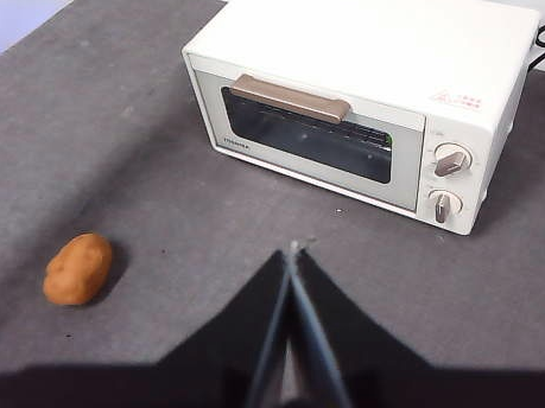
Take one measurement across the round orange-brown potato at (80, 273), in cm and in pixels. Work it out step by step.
Real size ≈ 6.3 cm
Edge pixels: (59, 252), (98, 291)
Size in pixels = √((98 − 59)² + (291 − 252)²) = 55 px
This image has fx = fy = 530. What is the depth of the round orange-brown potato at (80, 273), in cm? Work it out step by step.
Distance from the camera = focal length × real size ÷ size in pixels = 530 × 6.3 ÷ 55 = 60.7 cm
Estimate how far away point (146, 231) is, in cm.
70.0
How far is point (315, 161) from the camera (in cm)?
66.8
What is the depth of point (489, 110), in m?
0.51
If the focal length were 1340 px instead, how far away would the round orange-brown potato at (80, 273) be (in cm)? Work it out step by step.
Distance from the camera = focal length × real size ÷ size in pixels = 1340 × 6.3 ÷ 55 = 153.5 cm
